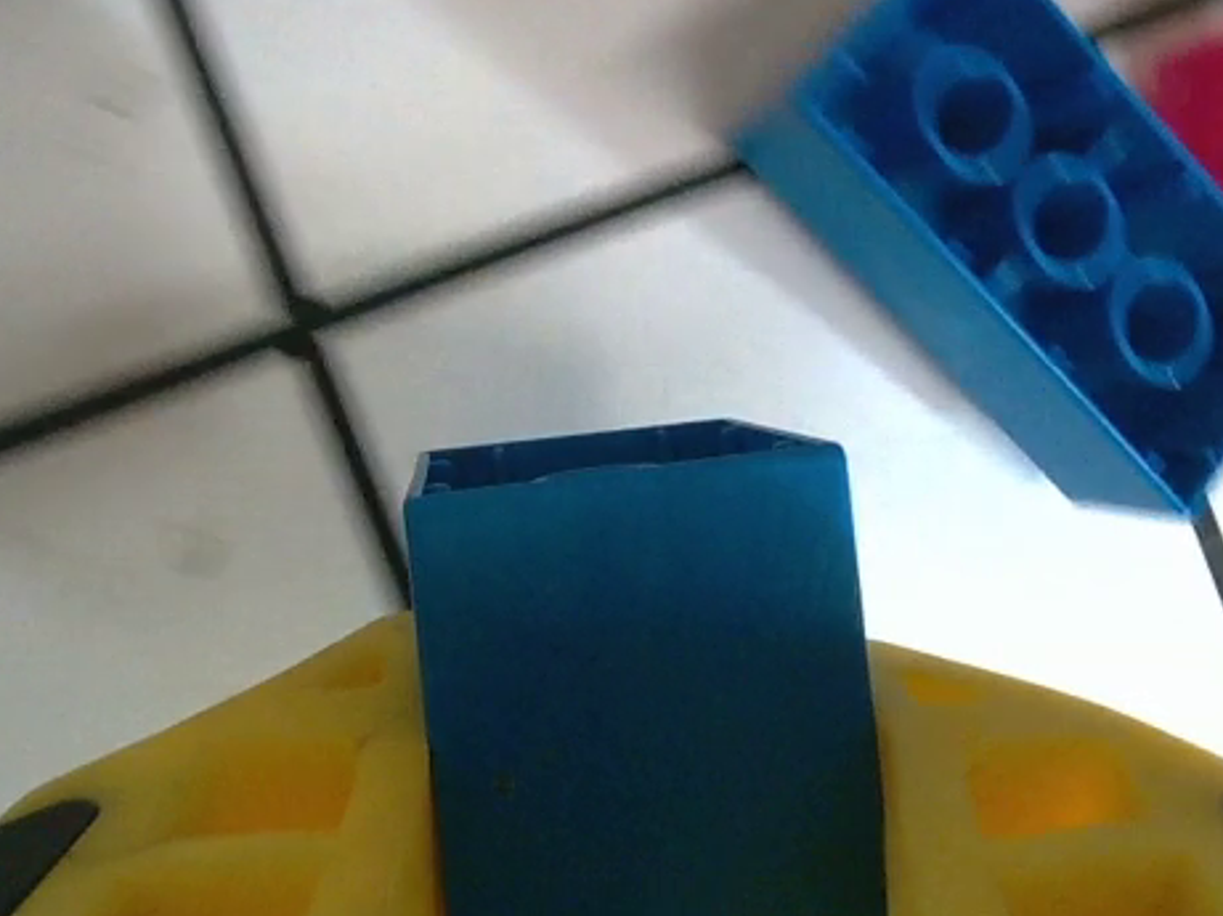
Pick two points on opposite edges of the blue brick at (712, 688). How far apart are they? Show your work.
Real span ≈ 1.9 cm
Edge pixels: (428, 717), (866, 673)
Apparent span = sqrt((866 - 428)^2 + (717 - 673)^2) = 440 px
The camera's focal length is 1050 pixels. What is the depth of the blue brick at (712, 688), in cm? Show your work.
Distance = focal length * real span / apparent span = 1050 * 1.9 / 440 = 4.5 cm
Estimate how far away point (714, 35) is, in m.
0.128
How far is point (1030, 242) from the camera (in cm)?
11.1
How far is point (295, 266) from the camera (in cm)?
11.3
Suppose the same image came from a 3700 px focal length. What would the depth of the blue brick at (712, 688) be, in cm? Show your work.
Distance = focal length * real span / apparent span = 3700 * 1.9 / 440 = 16.0 cm
